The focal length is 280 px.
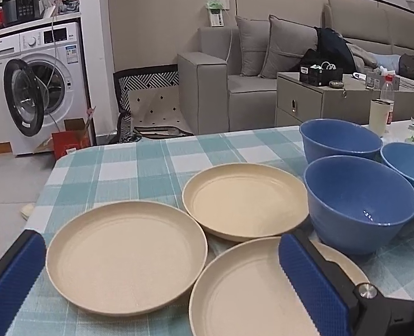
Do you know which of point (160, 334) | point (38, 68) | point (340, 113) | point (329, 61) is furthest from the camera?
point (329, 61)

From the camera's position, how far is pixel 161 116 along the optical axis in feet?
7.334

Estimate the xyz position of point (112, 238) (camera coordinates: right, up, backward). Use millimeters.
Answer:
(-125, -97, -354)

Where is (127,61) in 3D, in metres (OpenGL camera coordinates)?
(-0.625, 0.859, -2.051)

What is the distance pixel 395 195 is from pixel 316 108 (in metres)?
0.833

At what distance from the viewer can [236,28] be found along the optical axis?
1.989m

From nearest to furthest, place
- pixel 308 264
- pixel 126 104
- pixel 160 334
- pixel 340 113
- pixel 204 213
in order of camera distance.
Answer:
1. pixel 308 264
2. pixel 160 334
3. pixel 204 213
4. pixel 340 113
5. pixel 126 104

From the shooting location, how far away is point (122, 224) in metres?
0.377

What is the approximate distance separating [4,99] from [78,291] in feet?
5.588

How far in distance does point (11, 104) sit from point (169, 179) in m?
1.497

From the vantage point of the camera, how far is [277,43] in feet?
5.742

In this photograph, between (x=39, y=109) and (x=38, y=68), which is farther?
(x=38, y=68)

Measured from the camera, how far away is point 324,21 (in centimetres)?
222.5

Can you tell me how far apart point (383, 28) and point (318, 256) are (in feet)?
10.689

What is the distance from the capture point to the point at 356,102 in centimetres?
105.9

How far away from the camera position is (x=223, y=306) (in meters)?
0.266

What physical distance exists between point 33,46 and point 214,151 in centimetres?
143.1

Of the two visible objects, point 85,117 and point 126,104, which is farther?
point 126,104

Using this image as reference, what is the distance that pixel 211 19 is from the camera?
1.994m

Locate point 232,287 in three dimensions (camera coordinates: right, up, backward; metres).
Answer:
(0.032, -0.133, -0.289)

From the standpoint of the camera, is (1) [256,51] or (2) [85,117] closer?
(2) [85,117]

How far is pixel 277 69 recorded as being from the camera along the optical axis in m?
1.849

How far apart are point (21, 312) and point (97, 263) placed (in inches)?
4.67
